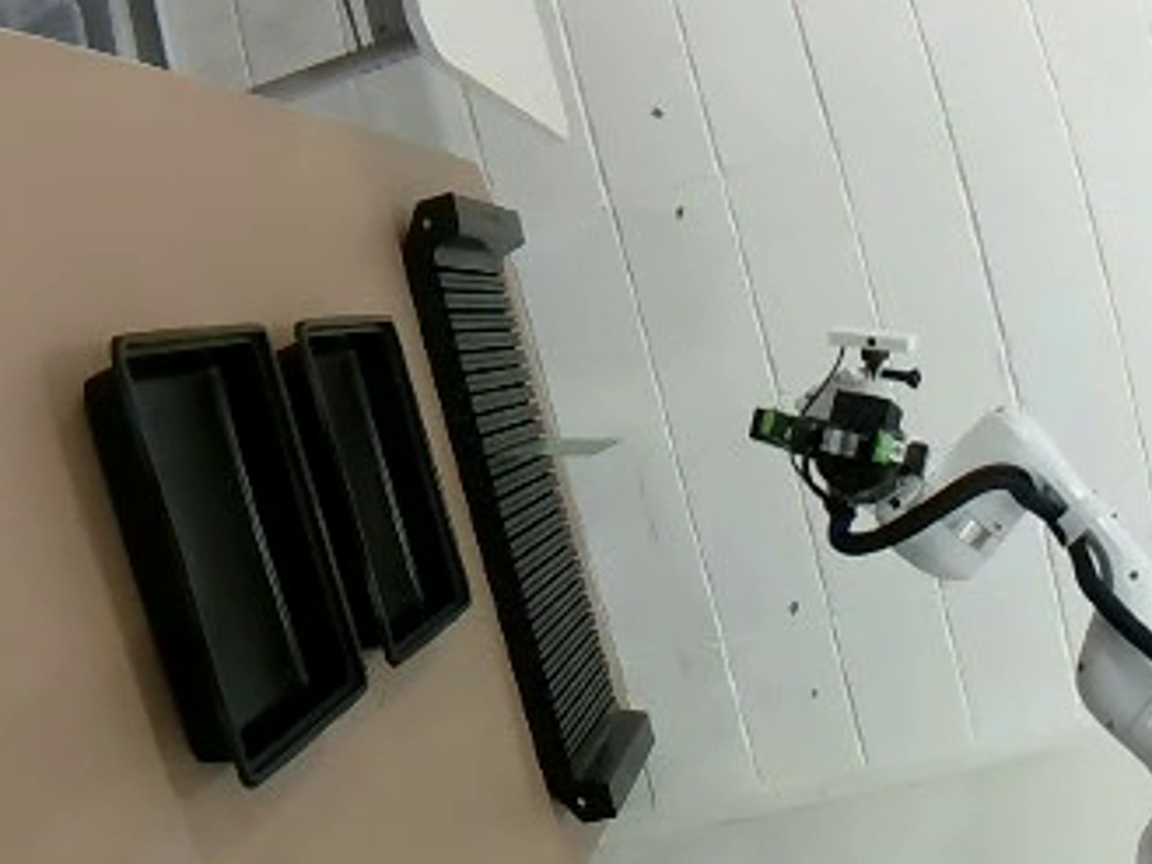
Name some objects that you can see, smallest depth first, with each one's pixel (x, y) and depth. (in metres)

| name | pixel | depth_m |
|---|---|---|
| black plastic tray | [194, 432] | 0.548 |
| black plastic tray | [358, 418] | 0.719 |
| black slotted rack | [590, 750] | 0.976 |

